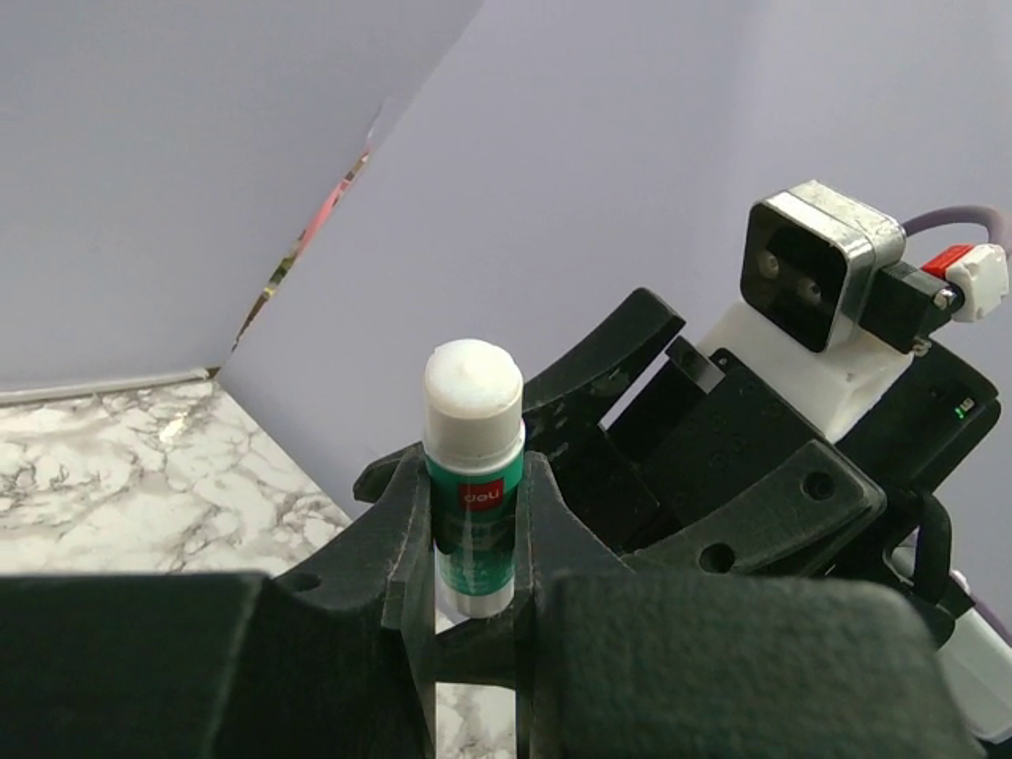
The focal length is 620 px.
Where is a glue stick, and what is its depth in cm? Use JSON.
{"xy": [472, 435], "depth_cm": 11.1}
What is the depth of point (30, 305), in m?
0.592
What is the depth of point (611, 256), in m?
0.761
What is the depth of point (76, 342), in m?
0.671
